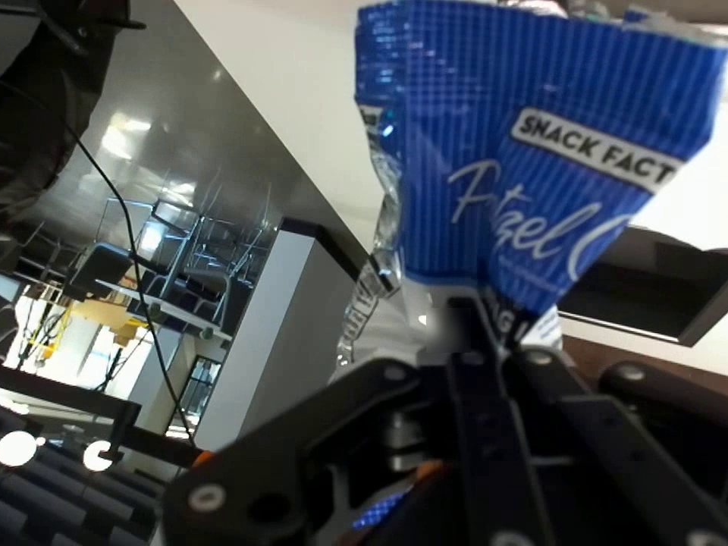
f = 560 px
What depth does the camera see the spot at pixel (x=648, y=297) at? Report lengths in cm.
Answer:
55.4 centimeters
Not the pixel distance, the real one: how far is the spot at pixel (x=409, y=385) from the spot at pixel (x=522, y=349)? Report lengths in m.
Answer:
0.033 meters
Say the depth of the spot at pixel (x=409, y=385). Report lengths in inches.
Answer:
4.6 inches
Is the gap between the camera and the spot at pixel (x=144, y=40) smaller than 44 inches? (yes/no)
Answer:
no
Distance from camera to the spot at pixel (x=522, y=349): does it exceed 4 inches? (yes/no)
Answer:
yes
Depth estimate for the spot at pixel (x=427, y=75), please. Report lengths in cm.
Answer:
12.6 centimeters
